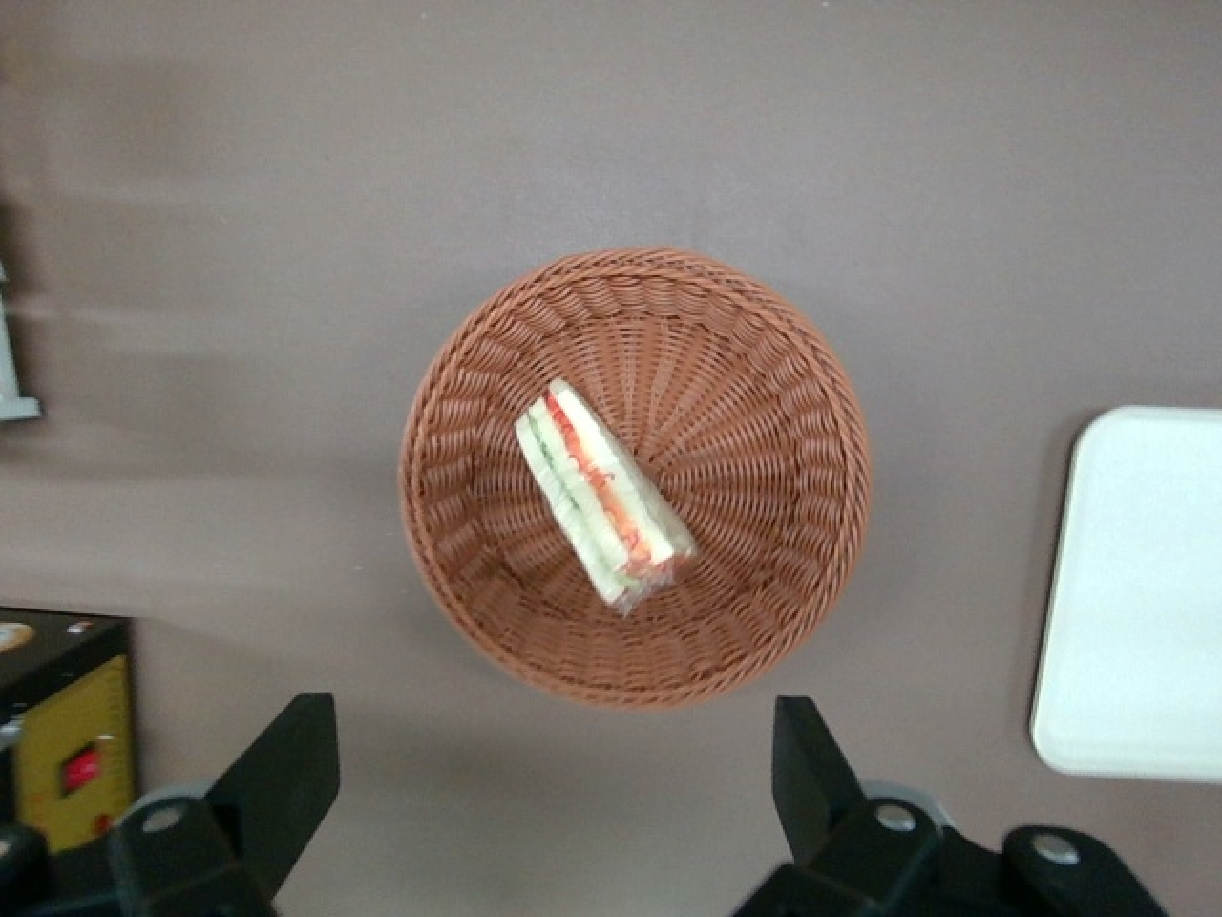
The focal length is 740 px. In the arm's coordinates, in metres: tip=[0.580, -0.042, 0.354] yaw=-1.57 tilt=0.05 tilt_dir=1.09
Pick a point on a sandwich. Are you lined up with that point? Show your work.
Sandwich: pixel (602, 497)
Where the gripper would land: (610, 496)
Error right in the image ≈ -0.005 m
Error up in the image ≈ -0.001 m
Image right, in the arm's axes = (cos(yaw), sin(yaw)) = (cos(-1.57), sin(-1.57)) = (0.001, -1.000)
Image up, in the arm's axes = (-sin(yaw), cos(yaw)) = (1.000, 0.001)
Move = error right × image right + error up × image up = -0.005 × (0.001, -1.000) + (-0.001) × (1.000, 0.001) = (-0.001, 0.005) m
New position = tip + move = (0.580, -0.042) + (-0.001, 0.005) = (0.579, -0.037) m
Length of the move = √((-0.001)² + 0.005²) = 0.005 m
Lined up (within 0.02 m)? 0.005 < 0.02, so yes
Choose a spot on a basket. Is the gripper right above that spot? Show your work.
Basket: pixel (764, 365)
Where the gripper would land: (610, 496)
Error right in the image ≈ 0.098 m
Error up in the image ≈ 0.071 m
Image right, in the arm's axes = (cos(yaw), sin(yaw)) = (cos(-1.57), sin(-1.57)) = (0.001, -1.000)
Image up, in the arm's axes = (-sin(yaw), cos(yaw)) = (1.000, 0.001)
Move = error right × image right + error up × image up = 0.098 × (0.001, -1.000) + 0.071 × (1.000, 0.001) = (0.071, -0.098) m
New position = tip + move = (0.580, -0.042) + (0.071, -0.098) = (0.651, -0.140) m
Length of the move = √(0.071² + (-0.098)²) = 0.121 m
Lined up (within 0.02 m)? 0.121 ≥ 0.02, so no
